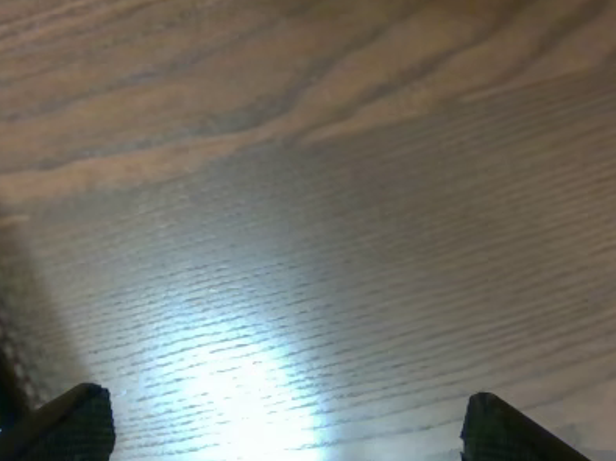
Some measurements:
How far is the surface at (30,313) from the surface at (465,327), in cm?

22.6 cm

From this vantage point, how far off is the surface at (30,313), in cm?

25.5 cm

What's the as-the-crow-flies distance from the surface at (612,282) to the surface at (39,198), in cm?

28.8 cm

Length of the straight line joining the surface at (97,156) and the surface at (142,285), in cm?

6.8 cm

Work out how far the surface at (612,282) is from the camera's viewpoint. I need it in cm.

25.9 cm

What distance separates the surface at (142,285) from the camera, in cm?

25.4 cm

